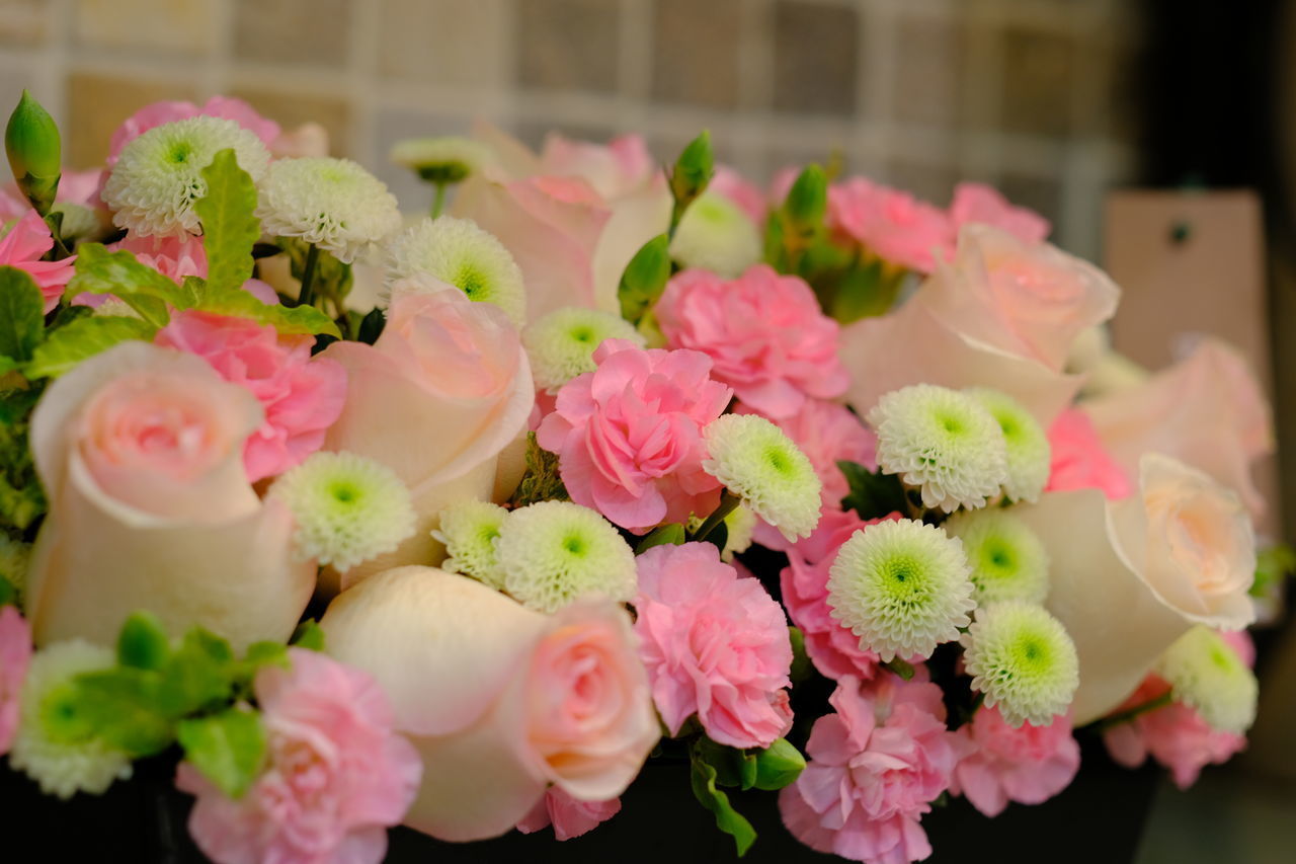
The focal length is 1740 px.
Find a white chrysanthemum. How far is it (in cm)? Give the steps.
Pixel: (175, 172)
Edges: (113, 211), (246, 130)
Apparent size = √((246 - 113)² + (211 - 130)²) = 156 px
True size ≈ 3.7 cm
Distance = focal length · true size / apparent size = 1740 · 3.7 / 156 = 41.3 cm
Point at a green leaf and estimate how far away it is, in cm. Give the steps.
Pixel: (228, 222)
Edges: (226, 149), (230, 288)
Apparent size = √((230 - 226)² + (288 - 149)²) = 139 px
True size ≈ 3.2 cm
Distance = focal length · true size / apparent size = 1740 · 3.2 / 139 = 40.1 cm
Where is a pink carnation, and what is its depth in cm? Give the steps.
Pixel: (712, 645)
Edges: (662, 546), (763, 747)
Apparent size = √((763 - 662)² + (747 - 546)²) = 225 px
True size ≈ 5.1 cm
Distance = focal length · true size / apparent size = 1740 · 5.1 / 225 = 39.4 cm
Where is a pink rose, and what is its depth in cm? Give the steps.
Pixel: (499, 694)
Edges: (328, 609), (639, 767)
Apparent size = √((639 - 328)² + (767 - 609)²) = 349 px
True size ≈ 7.4 cm
Distance = focal length · true size / apparent size = 1740 · 7.4 / 349 = 36.9 cm
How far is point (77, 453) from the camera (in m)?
0.351
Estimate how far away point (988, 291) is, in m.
0.495
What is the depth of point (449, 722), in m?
0.365
